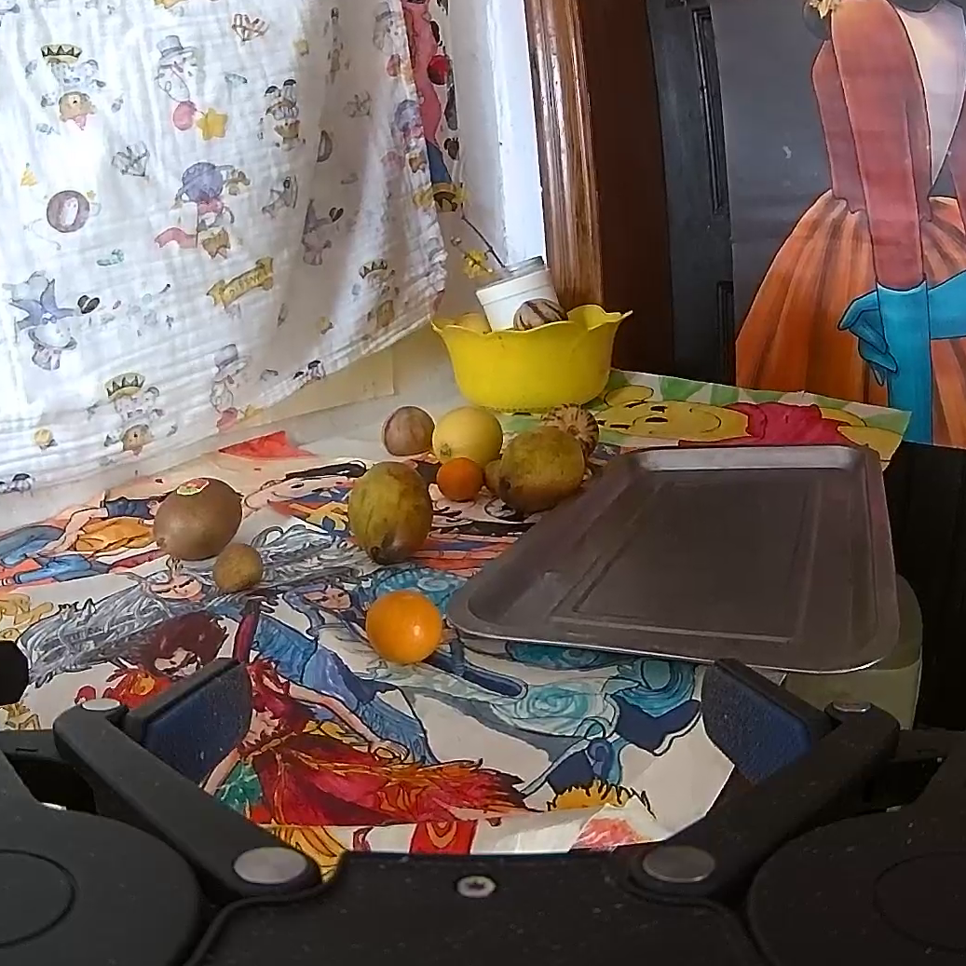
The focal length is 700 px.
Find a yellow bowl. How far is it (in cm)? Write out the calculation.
Position in the image: (553, 365)
Endpoints: (453, 365), (611, 355)
Size in the image = √((611 − 453)² + (365 − 355)²) = 158 px
True size ≈ 16.6 cm
Depth = focal length × true size / size in the image = 700 × 16.6 / 158 = 73.5 cm
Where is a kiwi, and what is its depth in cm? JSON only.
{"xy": [197, 521], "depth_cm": 41.0}
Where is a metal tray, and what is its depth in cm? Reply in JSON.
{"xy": [703, 554], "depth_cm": 37.4}
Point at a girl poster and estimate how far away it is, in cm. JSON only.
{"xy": [926, 176], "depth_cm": 70.5}
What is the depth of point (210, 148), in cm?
50.6
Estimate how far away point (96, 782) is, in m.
0.068
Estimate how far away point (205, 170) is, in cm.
50.8
